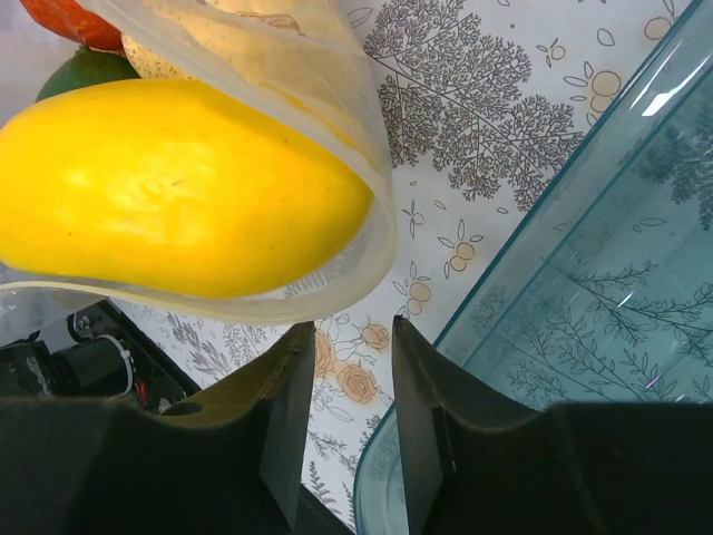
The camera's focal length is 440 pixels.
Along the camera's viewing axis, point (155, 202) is 109 millimeters out.
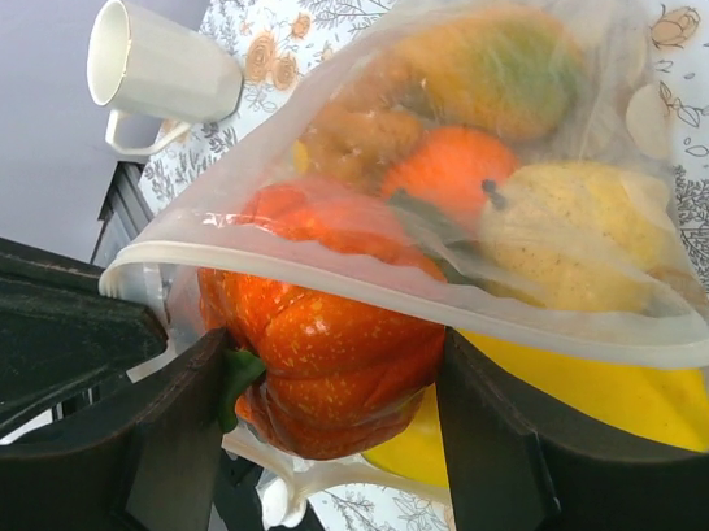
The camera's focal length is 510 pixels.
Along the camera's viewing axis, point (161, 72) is 403 millimeters out.
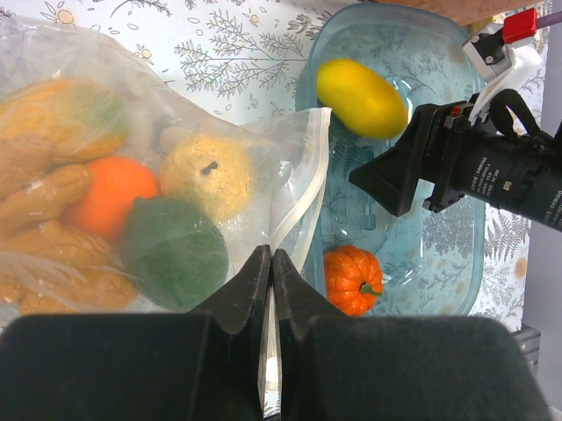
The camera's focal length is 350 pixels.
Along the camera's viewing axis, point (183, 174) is 239 millimeters out.
